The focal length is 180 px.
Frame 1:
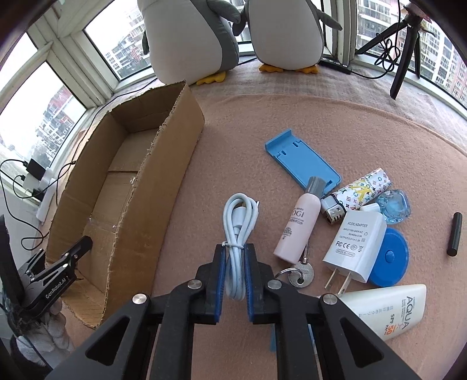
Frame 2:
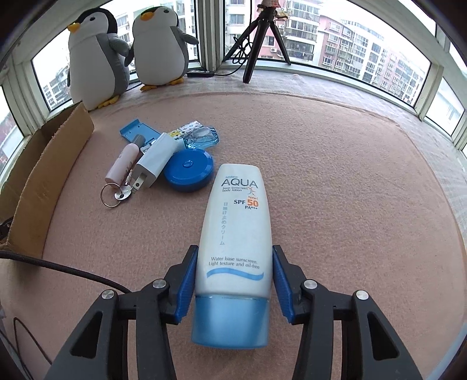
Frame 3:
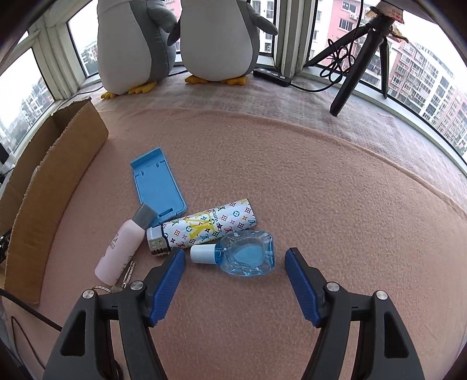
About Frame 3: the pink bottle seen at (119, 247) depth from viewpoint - 10.7 cm
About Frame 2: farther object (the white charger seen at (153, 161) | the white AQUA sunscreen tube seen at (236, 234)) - the white charger
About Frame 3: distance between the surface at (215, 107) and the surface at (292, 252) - 19.3 cm
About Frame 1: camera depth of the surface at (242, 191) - 16.6 cm
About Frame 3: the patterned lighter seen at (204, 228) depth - 12.3 cm
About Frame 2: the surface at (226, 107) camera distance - 24.9 cm
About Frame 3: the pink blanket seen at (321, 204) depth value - 14.0 cm
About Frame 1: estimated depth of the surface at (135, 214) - 11.6 cm
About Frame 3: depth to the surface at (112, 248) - 10.6 cm
